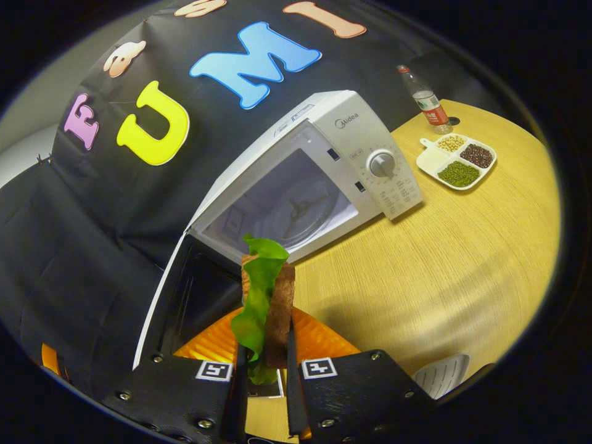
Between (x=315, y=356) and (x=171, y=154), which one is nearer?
(x=315, y=356)

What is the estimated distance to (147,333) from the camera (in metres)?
0.132

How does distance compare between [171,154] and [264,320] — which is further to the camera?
[171,154]

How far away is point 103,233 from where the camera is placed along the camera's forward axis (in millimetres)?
699

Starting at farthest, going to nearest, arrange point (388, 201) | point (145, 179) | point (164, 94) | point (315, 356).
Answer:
point (145, 179) > point (164, 94) > point (388, 201) > point (315, 356)

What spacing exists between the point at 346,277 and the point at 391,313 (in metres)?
0.112

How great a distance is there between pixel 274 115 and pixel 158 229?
0.719 m

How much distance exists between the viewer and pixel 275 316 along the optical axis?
106 millimetres

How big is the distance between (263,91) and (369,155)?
436mm

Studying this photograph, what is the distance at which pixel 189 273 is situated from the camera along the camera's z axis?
0.263 metres

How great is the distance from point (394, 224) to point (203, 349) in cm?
34.8

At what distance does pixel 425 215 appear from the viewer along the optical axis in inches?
11.47

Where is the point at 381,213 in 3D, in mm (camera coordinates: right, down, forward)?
(168, -19, 360)

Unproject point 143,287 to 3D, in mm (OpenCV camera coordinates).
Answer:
(-882, 442, 845)

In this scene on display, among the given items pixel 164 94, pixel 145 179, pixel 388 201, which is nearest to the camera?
pixel 388 201

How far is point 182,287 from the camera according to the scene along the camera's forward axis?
23.0 cm

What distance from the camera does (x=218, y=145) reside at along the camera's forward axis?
55.0 cm

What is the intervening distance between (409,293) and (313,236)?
0.218 m

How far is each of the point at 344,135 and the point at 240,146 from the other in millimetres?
428

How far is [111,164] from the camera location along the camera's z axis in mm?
525

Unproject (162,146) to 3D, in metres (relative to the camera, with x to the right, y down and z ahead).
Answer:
(-0.442, -0.303, 0.515)

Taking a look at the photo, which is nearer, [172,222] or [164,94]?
[164,94]

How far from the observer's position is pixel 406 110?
48.6cm
